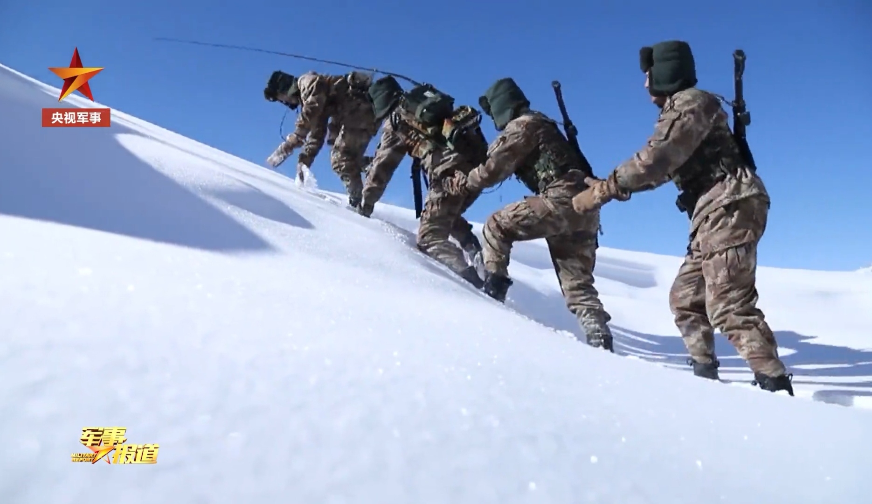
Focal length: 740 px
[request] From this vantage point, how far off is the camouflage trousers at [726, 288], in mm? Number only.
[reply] 3273
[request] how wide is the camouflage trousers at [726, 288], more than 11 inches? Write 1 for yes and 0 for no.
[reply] 1
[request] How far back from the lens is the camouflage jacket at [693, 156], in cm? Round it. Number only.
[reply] 350
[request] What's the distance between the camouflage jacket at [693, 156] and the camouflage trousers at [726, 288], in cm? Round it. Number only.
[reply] 65
